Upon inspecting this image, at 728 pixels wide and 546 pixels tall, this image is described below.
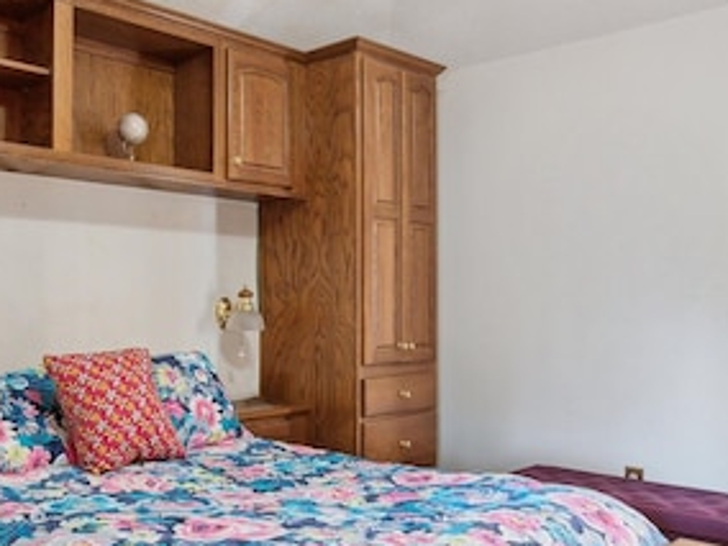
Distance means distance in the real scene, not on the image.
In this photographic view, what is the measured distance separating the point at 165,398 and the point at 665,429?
2.19 meters

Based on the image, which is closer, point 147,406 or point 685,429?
point 147,406

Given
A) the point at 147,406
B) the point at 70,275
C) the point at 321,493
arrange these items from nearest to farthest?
the point at 321,493 < the point at 147,406 < the point at 70,275

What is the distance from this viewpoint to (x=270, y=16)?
12.2ft

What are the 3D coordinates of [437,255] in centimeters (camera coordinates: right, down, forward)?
(35, -9, 435)

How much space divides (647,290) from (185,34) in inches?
90.5

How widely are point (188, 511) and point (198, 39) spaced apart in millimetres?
2109

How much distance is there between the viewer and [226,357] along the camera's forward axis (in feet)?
12.7

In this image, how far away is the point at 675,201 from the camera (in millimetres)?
3779

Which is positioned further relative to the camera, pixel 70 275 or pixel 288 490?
pixel 70 275

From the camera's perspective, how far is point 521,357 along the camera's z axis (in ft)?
13.7

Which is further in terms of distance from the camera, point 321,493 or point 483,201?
point 483,201

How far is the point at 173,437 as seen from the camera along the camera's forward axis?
2.74 meters

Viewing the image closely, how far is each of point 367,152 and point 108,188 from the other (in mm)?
1193

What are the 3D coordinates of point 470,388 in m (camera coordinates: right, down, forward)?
(0.52, 0.60, 4.32)

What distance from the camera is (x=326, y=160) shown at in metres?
3.78

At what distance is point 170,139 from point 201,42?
0.47 meters

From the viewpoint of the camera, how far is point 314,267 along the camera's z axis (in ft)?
12.4

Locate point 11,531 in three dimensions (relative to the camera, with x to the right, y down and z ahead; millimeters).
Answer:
(-797, 588, 1689)

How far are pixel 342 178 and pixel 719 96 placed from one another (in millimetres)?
1580

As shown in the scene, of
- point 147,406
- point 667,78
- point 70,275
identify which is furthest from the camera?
point 667,78

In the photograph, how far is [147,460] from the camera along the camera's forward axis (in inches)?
104

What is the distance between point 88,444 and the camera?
2511 mm
